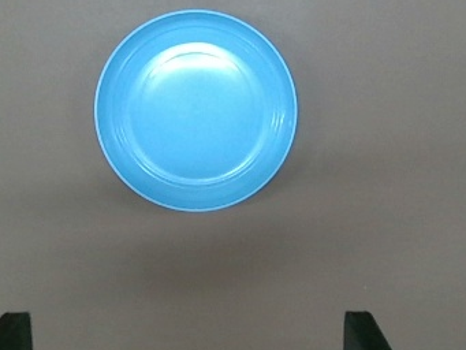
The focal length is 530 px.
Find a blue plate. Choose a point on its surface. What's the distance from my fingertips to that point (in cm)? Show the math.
Where the fingertips would meet: pixel (189, 323), depth ≈ 16.4 cm
Blue plate: pixel (196, 103), depth ≈ 53.3 cm
Forward = object depth − fingertip depth = 53.3 − 16.4 = 36.9 cm
Right of the fingertips ≈ -1.7 cm
Down from the fingertips ≈ -8.3 cm
Distance = √(forward² + right² + down²) = √(36.9² + (-1.7)² + (-8.3)²) = 37.9 cm
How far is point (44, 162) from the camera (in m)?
0.54
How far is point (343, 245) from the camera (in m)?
0.56
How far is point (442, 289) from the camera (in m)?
0.57
